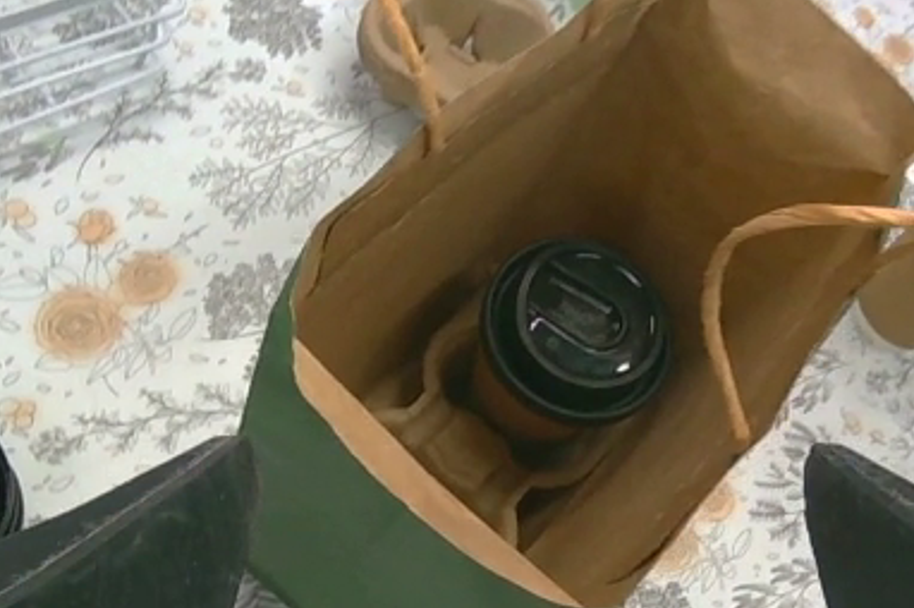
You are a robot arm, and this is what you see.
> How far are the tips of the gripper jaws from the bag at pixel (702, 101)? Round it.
approximately 25 cm
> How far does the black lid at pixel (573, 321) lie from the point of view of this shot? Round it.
approximately 41 cm
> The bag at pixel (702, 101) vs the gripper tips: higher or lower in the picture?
higher
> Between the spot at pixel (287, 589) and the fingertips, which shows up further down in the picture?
the spot at pixel (287, 589)
